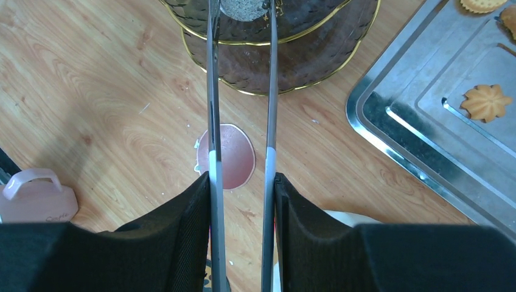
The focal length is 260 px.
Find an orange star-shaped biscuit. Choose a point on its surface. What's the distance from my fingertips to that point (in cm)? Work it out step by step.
Where the fingertips would meet: at (245, 178), depth ~ 14.9 cm
Orange star-shaped biscuit: at (486, 103), depth ~ 29.0 cm
Forward = object depth - fingertip depth = 29.0 - 14.9 = 14.1 cm
Right of the fingertips ~ 26.4 cm
Down from the fingertips ~ -6.6 cm
Distance = sqrt(forward**2 + right**2 + down**2) = sqrt(14.1**2 + 26.4**2 + (-6.6)**2) = 30.6 cm
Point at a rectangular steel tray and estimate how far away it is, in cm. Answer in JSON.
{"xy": [450, 54], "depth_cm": 30.0}
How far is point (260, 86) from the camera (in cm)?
31.1
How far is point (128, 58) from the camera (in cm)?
37.3
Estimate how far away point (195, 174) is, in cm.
35.9
